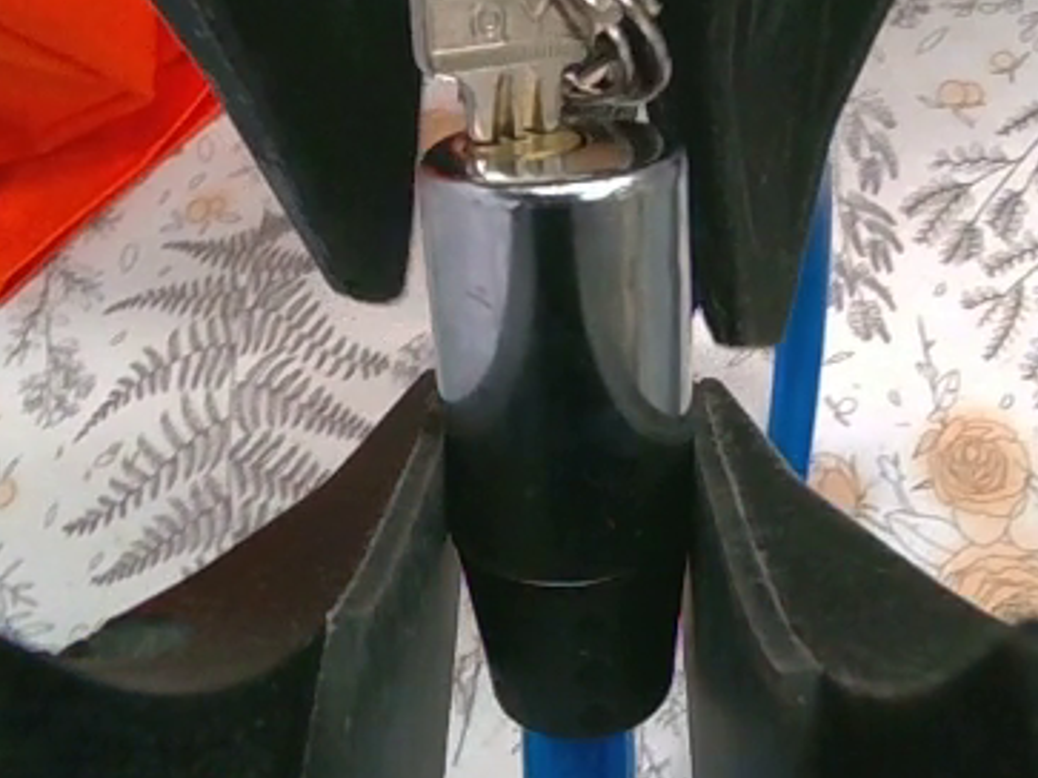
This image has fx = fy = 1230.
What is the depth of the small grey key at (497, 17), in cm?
10.6
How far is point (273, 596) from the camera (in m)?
0.082
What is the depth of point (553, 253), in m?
0.105
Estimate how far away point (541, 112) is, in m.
0.110
